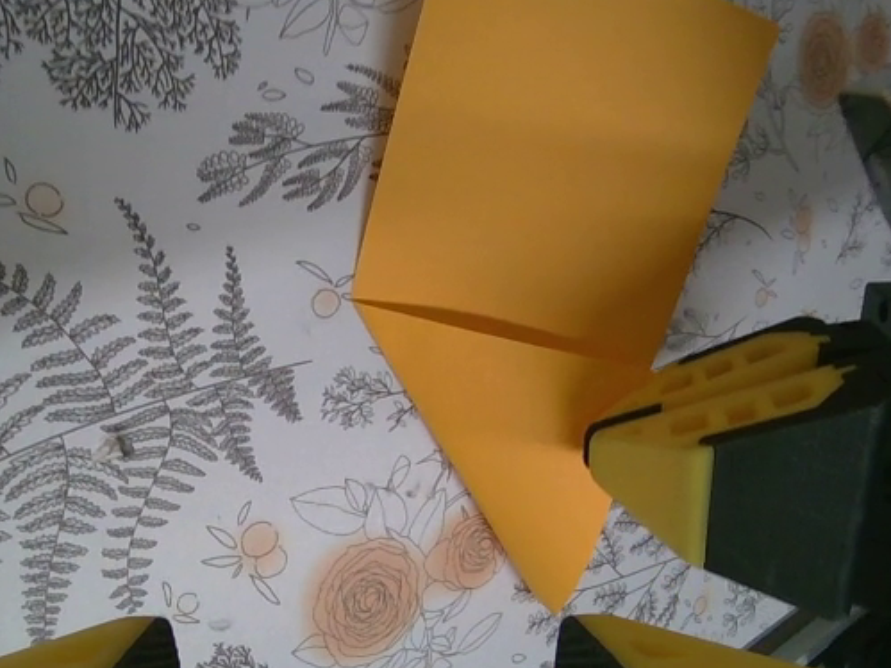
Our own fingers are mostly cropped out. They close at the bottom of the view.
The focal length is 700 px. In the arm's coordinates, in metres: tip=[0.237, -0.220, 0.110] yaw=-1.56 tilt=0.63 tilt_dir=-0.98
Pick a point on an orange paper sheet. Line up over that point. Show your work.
Orange paper sheet: at (577, 95)
Where the gripper would land: (169, 490)
Gap right in the image ≈ 0.089 m
Gap up in the image ≈ 0.095 m
Image right, in the arm's axes = (cos(yaw), sin(yaw)) = (cos(-1.56), sin(-1.56)) = (0.011, -1.000)
Image up, in the arm's axes = (-sin(yaw), cos(yaw)) = (1.000, 0.011)
Move = gap right × image right + gap up × image up = 0.089 × (0.011, -1.000) + 0.095 × (1.000, 0.011) = (0.096, -0.088) m
Target = tip + move = (0.237, -0.220) + (0.096, -0.088) = (0.333, -0.308) m
Length of the move = √(0.096² + (-0.088)²) = 0.130 m
Lined up to begin with (within 0.02 m)? 0.130 ≥ 0.02, so no
